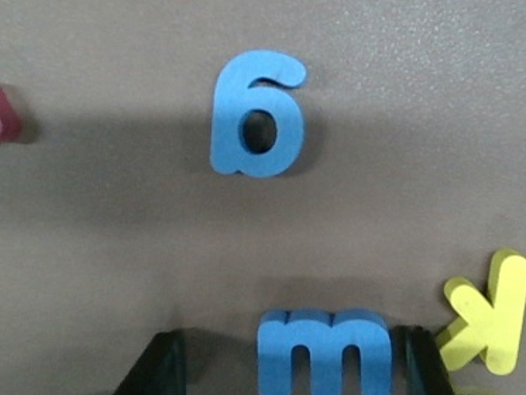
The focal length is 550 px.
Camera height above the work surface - 0.147 m
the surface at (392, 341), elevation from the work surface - 0.000 m
